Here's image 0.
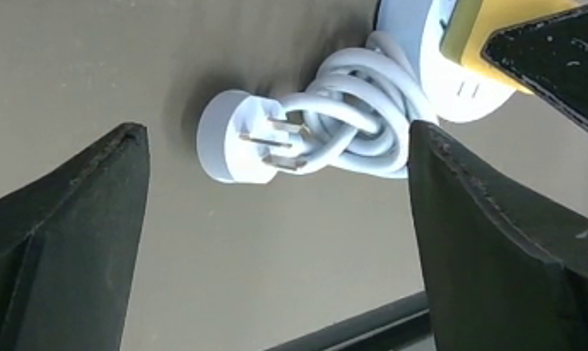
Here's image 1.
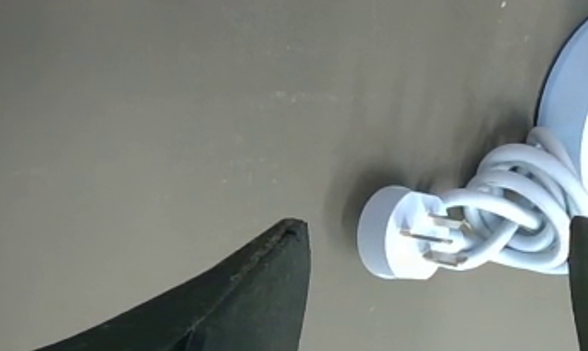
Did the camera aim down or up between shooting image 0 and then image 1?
up
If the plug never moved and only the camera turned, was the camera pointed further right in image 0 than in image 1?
yes
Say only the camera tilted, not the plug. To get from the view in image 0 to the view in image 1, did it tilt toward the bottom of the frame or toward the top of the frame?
toward the top of the frame
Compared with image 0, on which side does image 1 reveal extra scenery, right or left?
left
